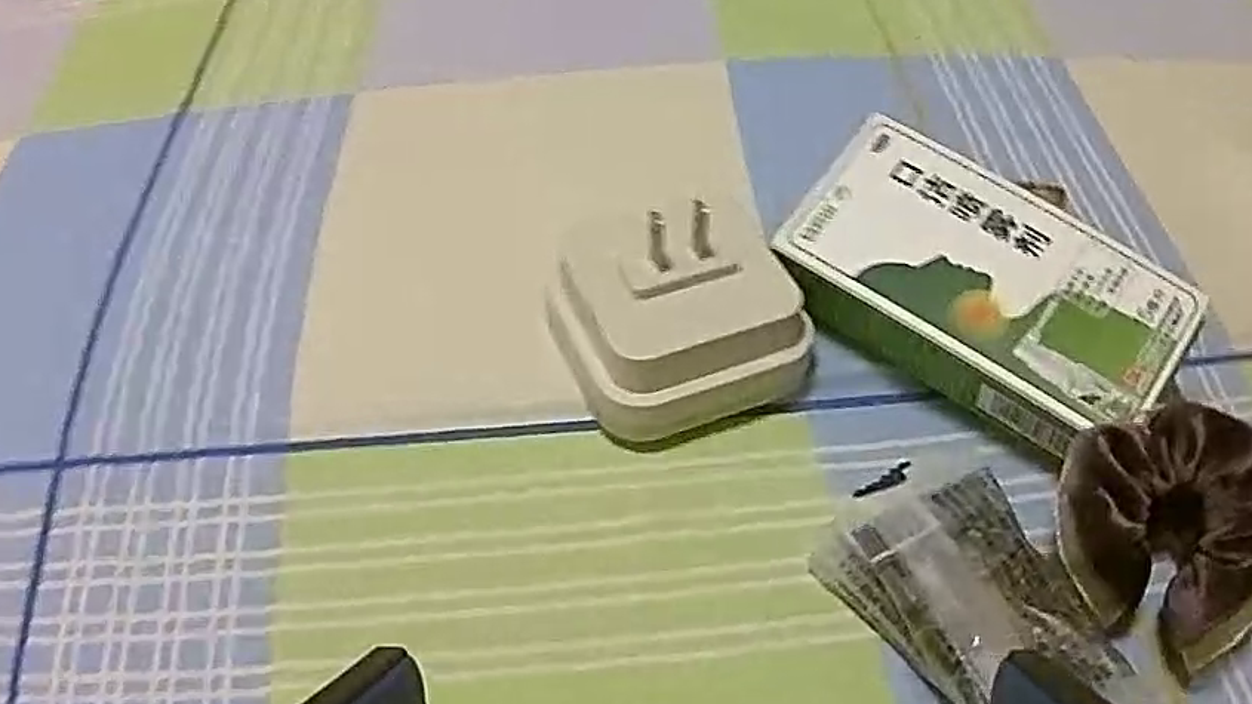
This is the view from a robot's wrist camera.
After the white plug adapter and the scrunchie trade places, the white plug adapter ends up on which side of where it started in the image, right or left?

right

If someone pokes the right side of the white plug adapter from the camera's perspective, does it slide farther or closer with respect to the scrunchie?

farther

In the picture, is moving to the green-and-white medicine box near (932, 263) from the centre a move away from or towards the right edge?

towards

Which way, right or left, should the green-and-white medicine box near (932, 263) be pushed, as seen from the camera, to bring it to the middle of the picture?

left

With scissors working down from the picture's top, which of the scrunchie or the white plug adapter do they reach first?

the white plug adapter

